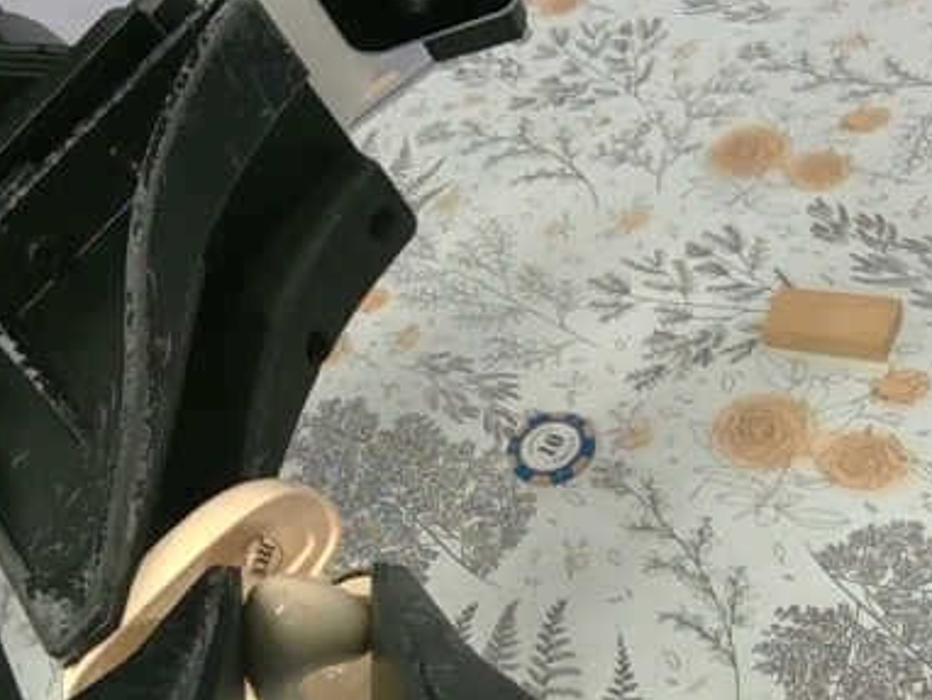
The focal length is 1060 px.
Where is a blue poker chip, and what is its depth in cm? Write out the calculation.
Position in the image: (550, 447)
Edge pixels: (508, 448), (596, 448)
Size in the image = 596 - 508 = 88 px
Actual size ≈ 3.9 cm
Depth = focal length × actual size / size in the image = 1060 × 3.9 / 88 = 47.0 cm
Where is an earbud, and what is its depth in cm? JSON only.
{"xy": [306, 618], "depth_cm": 13.9}
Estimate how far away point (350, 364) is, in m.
0.571
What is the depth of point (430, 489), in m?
0.494
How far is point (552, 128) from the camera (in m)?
0.621
